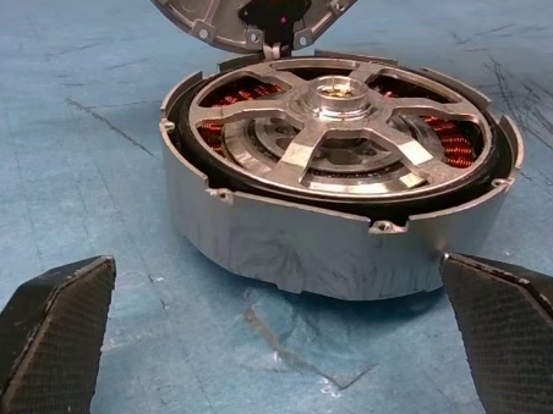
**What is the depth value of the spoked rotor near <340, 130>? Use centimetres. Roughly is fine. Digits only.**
12

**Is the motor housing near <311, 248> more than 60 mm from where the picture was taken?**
yes

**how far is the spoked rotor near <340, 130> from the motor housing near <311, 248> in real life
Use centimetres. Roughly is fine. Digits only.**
3

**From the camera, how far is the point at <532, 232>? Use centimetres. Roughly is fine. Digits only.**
15

